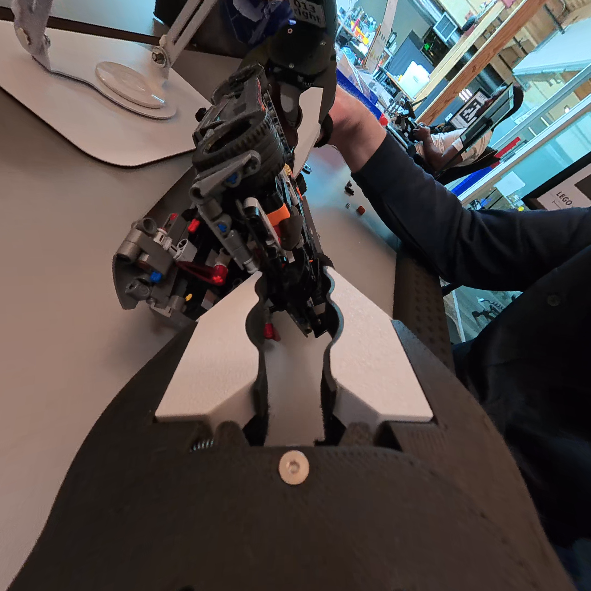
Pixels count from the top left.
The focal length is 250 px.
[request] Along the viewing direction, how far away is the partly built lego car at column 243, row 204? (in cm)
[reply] 10.8 centimetres.
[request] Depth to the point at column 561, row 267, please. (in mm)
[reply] 312 millimetres or so.
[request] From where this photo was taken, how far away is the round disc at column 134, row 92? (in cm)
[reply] Depth: 25.9 centimetres.
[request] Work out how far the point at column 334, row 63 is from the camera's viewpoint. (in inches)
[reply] Close to 10.8 inches.
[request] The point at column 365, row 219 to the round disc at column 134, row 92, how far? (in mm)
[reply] Close to 374 millimetres.
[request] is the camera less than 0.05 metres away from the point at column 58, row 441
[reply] No
